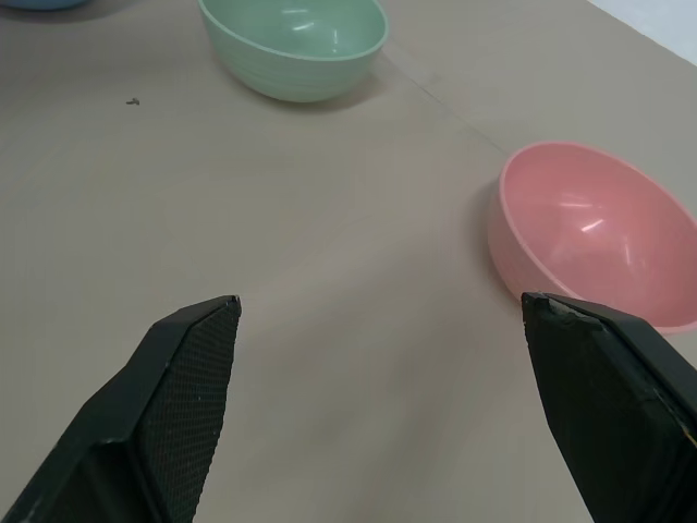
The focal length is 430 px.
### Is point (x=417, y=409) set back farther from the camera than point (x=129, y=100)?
nope

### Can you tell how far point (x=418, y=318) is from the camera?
9.8 inches

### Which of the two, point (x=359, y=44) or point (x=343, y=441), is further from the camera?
point (x=359, y=44)

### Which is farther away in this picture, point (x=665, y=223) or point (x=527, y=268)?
point (x=665, y=223)

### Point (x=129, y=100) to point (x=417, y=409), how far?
10.6 inches

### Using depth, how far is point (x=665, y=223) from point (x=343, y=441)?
9.8 inches

